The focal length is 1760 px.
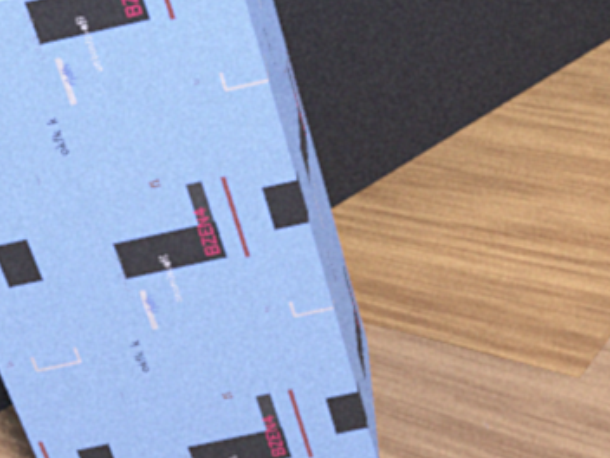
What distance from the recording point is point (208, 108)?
42.9 centimetres

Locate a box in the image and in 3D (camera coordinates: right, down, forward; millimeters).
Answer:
(129, 188), at (-44, -10, 441)

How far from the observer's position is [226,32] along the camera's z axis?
417 millimetres

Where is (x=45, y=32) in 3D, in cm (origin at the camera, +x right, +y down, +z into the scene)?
(-6.1, -4.6, 41.6)

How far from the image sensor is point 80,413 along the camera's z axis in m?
0.48

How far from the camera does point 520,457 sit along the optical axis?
1.607ft

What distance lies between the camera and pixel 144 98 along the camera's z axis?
0.43m

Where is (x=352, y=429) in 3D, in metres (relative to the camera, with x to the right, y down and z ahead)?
(0.013, 0.055, 0.488)

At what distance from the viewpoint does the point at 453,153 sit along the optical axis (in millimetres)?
622

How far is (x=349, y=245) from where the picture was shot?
0.59m

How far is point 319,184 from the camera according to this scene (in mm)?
501
